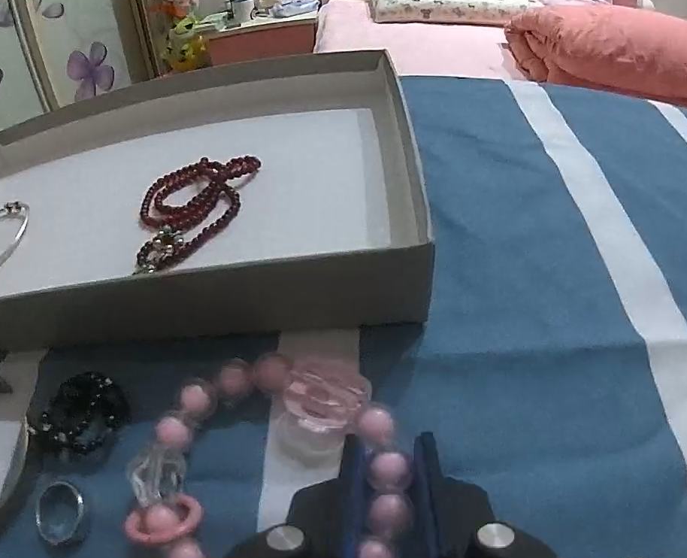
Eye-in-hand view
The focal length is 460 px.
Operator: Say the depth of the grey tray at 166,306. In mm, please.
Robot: 142 millimeters
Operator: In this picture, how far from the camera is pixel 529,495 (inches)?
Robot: 4.3 inches
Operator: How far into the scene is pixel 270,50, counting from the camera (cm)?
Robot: 169.7 centimeters
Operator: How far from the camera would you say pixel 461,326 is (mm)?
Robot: 152 millimeters
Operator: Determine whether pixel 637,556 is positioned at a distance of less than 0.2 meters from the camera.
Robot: Yes
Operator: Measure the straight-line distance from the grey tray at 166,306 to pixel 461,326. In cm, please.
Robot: 9.8 centimeters
